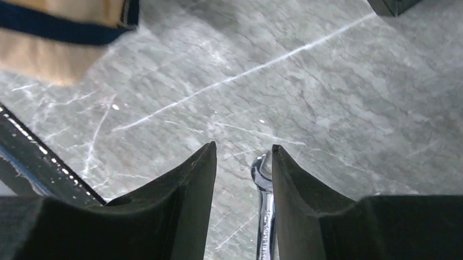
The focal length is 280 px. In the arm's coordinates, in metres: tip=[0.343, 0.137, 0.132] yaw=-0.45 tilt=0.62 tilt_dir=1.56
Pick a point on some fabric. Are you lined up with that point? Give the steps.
Fabric: at (56, 8)
Going straight down, the gripper lands at: (285, 95)
Offset right in the image ≈ -0.103 m
Offset up in the image ≈ 0.073 m
Image right, in the arm's axes = (cos(yaw), sin(yaw)) = (cos(-0.45), sin(-0.45)) = (0.900, -0.435)
Image up, in the arm's axes = (-sin(yaw), cos(yaw)) = (0.435, 0.900)
Move = offset right * image right + offset up * image up = -0.103 * (0.900, -0.435) + 0.073 * (0.435, 0.900) = (-0.061, 0.111) m
Target = tip + move = (0.343, 0.137) + (-0.061, 0.111) = (0.282, 0.248) m
Distance to move = sqrt((-0.061)^2 + 0.111^2) = 0.127 m
Lined up (within 0.02 m)? 0.127 >= 0.02, so no
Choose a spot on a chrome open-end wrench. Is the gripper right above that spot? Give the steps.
Chrome open-end wrench: at (260, 174)
Going straight down, the gripper lands at: (285, 95)
Offset right in the image ≈ -0.022 m
Offset up in the image ≈ -0.083 m
Image right, in the arm's axes = (cos(yaw), sin(yaw)) = (cos(-0.45), sin(-0.45)) = (0.900, -0.435)
Image up, in the arm's axes = (-sin(yaw), cos(yaw)) = (0.435, 0.900)
Move = offset right * image right + offset up * image up = -0.022 * (0.900, -0.435) + (-0.083) * (0.435, 0.900) = (-0.056, -0.065) m
Target = tip + move = (0.343, 0.137) + (-0.056, -0.065) = (0.287, 0.072) m
Distance to move = sqrt((-0.056)^2 + (-0.065)^2) = 0.086 m
Lined up (within 0.02 m)? 0.086 >= 0.02, so no
